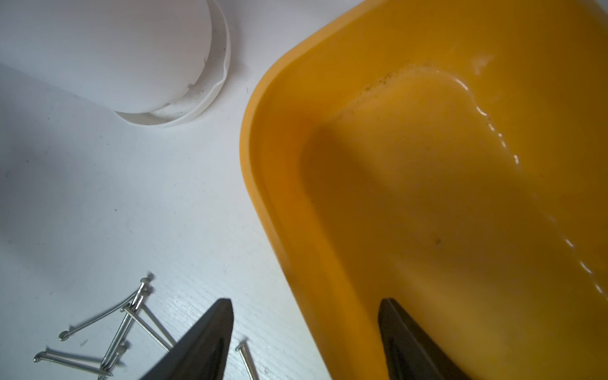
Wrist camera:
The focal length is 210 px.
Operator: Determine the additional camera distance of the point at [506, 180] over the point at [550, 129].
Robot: 2.2 cm
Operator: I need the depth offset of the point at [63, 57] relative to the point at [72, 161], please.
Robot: -8.8 cm
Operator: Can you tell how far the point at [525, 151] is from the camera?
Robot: 13.5 cm
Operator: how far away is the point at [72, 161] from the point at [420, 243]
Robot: 29.9 cm
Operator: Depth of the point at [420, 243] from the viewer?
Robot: 14.4 cm
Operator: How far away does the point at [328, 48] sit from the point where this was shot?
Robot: 10.2 cm
